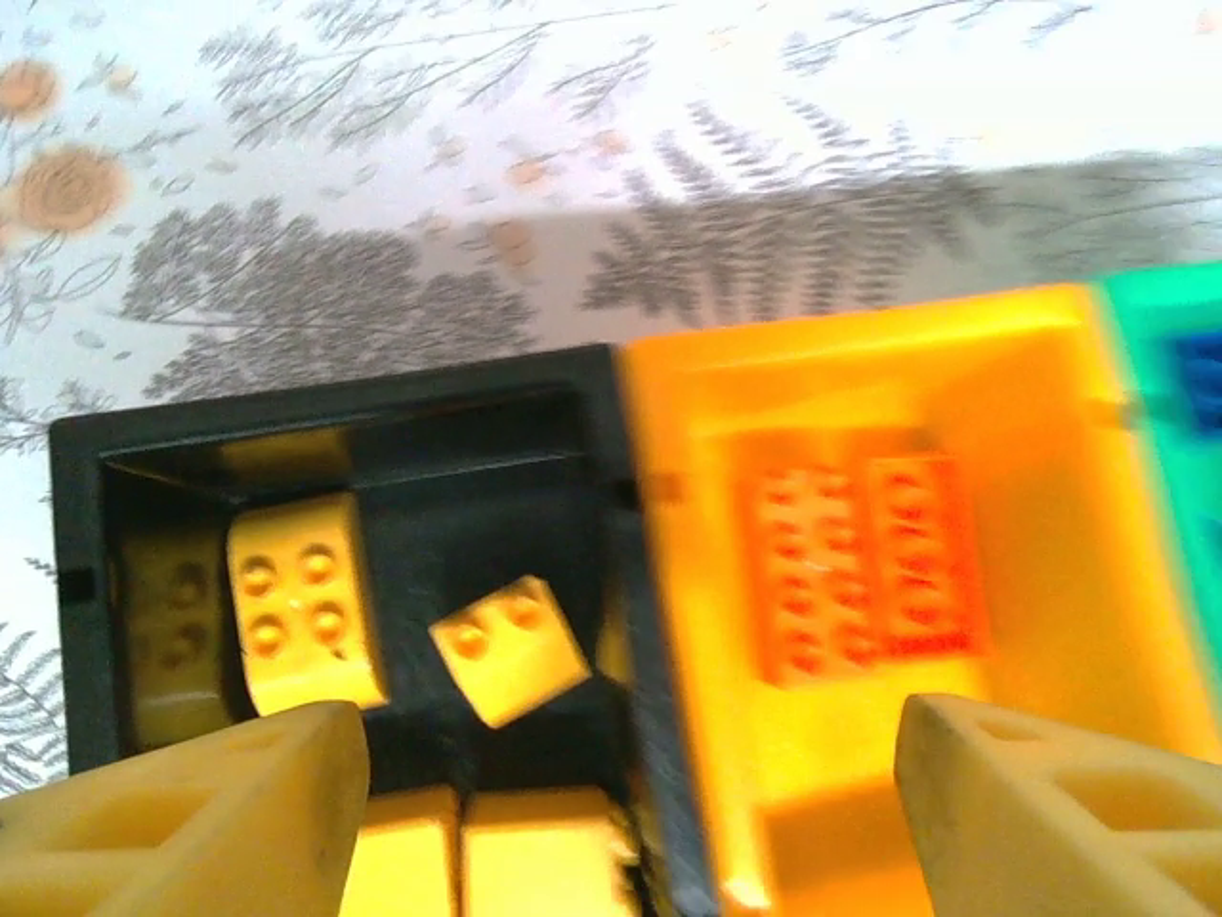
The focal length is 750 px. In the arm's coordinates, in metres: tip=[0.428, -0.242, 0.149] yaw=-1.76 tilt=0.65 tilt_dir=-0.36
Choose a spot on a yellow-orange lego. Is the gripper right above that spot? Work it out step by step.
Yellow-orange lego: at (308, 631)
Spot straight below the gripper: (578, 661)
Gap right in the picture ≈ -0.074 m
Gap up in the picture ≈ 0.009 m
Picture right, in the arm's axes = (cos(yaw), sin(yaw)) = (cos(-1.76), sin(-1.76)) = (-0.188, -0.982)
Picture up, in the arm's axes = (-sin(yaw), cos(yaw)) = (0.982, -0.188)
Move = gap right × picture right + gap up × picture up = -0.074 × (-0.188, -0.982) + 0.009 × (0.982, -0.188) = (0.023, 0.071) m
New position = tip + move = (0.428, -0.242) + (0.023, 0.071) = (0.451, -0.171) m
Distance to move = √(0.023² + 0.071²) = 0.075 m
Lined up (within 0.02 m)? 0.075 ≥ 0.02, so no
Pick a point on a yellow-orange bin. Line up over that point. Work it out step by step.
Yellow-orange bin: at (999, 383)
Spot straight below the gripper: (578, 661)
Gap right in the picture ≈ 0.116 m
Gap up in the picture ≈ 0.074 m
Picture right, in the arm's axes = (cos(yaw), sin(yaw)) = (cos(-1.76), sin(-1.76)) = (-0.188, -0.982)
Picture up, in the arm's axes = (-sin(yaw), cos(yaw)) = (0.982, -0.188)
Move = gap right × picture right + gap up × picture up = 0.116 × (-0.188, -0.982) + 0.074 × (0.982, -0.188) = (0.051, -0.128) m
New position = tip + move = (0.428, -0.242) + (0.051, -0.128) = (0.479, -0.370) m
Distance to move = √(0.051² + (-0.128)²) = 0.138 m
Lined up before the move (within 0.02 m)? 0.138 ≥ 0.02, so no
